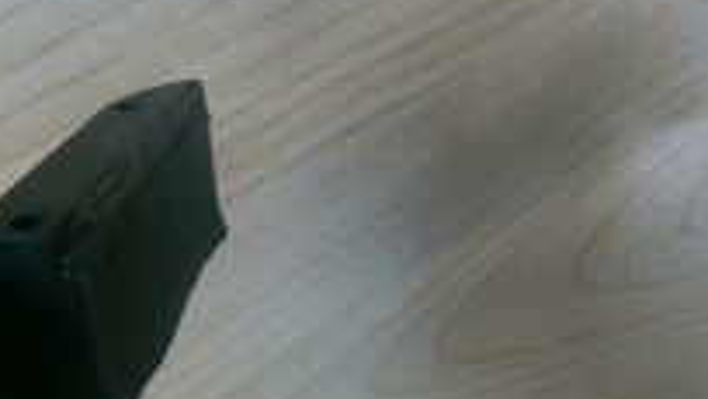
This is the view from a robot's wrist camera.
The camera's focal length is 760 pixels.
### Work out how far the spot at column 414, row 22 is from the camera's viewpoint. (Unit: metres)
approx. 0.128 metres

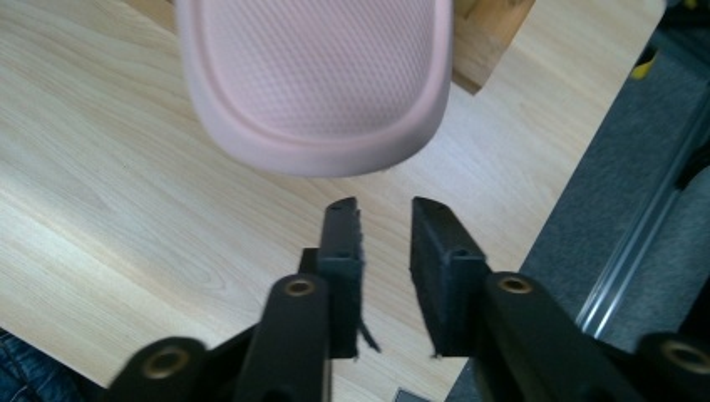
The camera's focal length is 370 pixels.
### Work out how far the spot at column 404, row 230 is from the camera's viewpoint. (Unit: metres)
approx. 0.329 metres

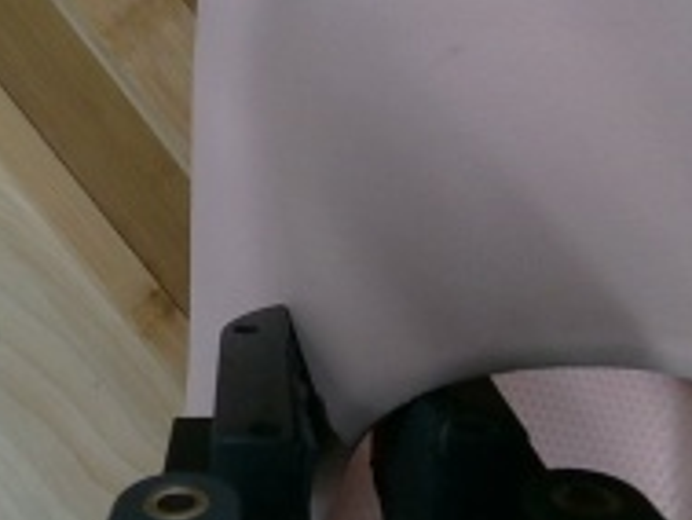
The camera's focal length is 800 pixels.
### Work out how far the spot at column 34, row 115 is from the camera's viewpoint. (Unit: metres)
approx. 0.333 metres

